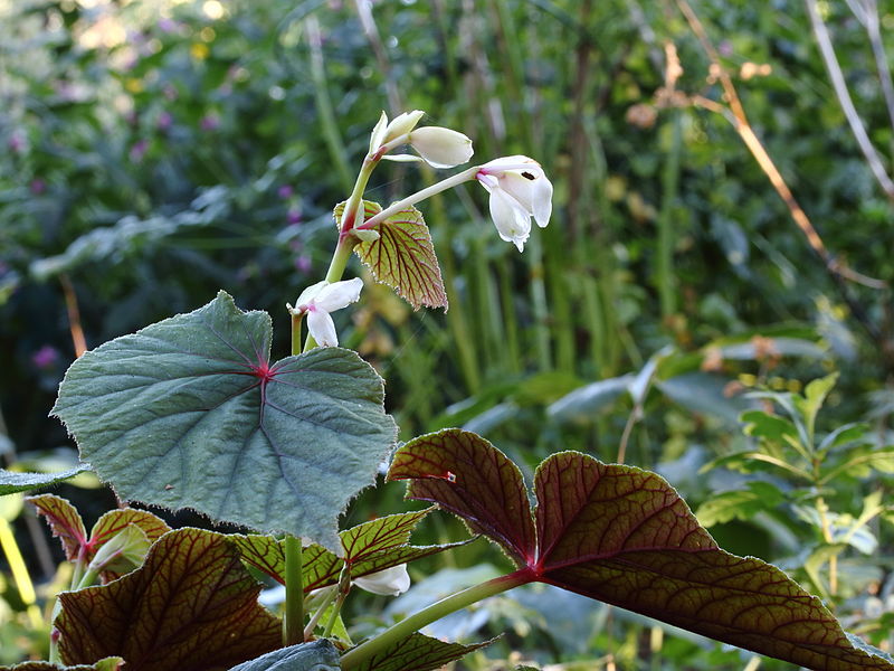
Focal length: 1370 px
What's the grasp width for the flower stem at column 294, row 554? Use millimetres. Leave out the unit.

4

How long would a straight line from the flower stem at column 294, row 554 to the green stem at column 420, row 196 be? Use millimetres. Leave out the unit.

106

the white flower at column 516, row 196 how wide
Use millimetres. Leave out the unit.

19

